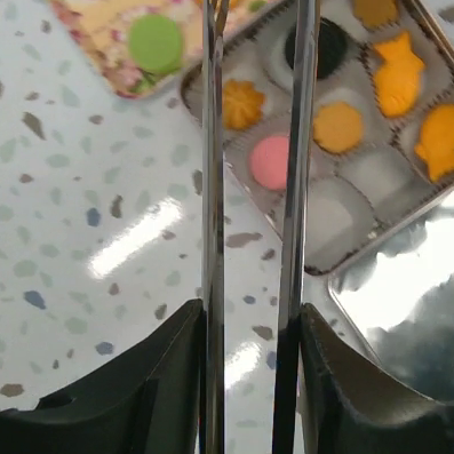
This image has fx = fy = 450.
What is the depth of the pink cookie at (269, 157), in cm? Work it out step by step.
True size: about 4.1 cm
Edge pixels: (269, 136), (269, 189)
Size in pixels = 189 - 136 = 53 px
Depth = focal length * true size / size in pixels = 450 * 4.1 / 53 = 34.8 cm
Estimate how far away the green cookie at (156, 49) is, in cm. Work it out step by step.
True size: about 4.8 cm
Edge pixels: (156, 14), (156, 73)
Size in pixels = 73 - 14 = 59 px
Depth = focal length * true size / size in pixels = 450 * 4.8 / 59 = 36.6 cm
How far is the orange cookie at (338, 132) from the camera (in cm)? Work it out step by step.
True size: about 4.1 cm
Edge pixels: (338, 102), (338, 153)
Size in pixels = 153 - 102 = 51 px
Depth = focal length * true size / size in pixels = 450 * 4.1 / 51 = 36.2 cm
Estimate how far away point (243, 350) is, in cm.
38.6
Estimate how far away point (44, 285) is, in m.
0.382
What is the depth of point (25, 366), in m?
0.388
